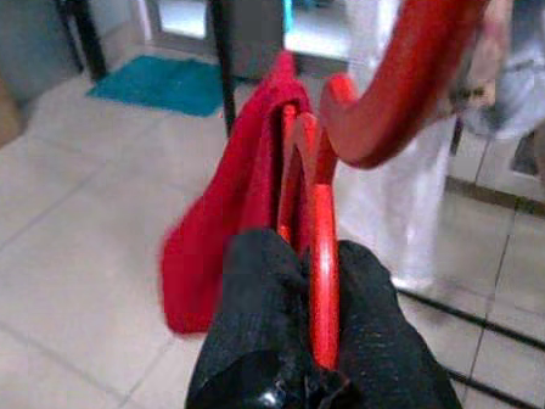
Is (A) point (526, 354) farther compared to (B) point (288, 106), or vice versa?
(A) point (526, 354)

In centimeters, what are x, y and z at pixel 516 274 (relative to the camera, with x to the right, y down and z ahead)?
(48.4, 13.9, 97.4)

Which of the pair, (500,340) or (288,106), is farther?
(500,340)

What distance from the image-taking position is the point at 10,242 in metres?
1.126

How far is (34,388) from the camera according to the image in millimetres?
869

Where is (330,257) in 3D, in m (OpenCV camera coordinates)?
(0.009, 0.008, 0.072)

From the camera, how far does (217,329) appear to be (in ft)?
0.217

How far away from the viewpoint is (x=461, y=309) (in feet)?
3.051

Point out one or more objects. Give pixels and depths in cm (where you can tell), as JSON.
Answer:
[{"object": "curved hook", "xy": [421, 33], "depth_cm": 5.0}, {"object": "red hanger", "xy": [316, 239]}]

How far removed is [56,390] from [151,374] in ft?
0.565

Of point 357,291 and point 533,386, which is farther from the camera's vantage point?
point 533,386

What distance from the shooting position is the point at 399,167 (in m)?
0.572

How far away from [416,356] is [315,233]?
0.076 feet

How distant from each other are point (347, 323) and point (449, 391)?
15 mm

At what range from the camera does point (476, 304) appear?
0.935 m

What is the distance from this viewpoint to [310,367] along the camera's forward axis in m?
0.060

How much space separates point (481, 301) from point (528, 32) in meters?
0.599

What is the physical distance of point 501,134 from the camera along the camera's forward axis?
503 millimetres
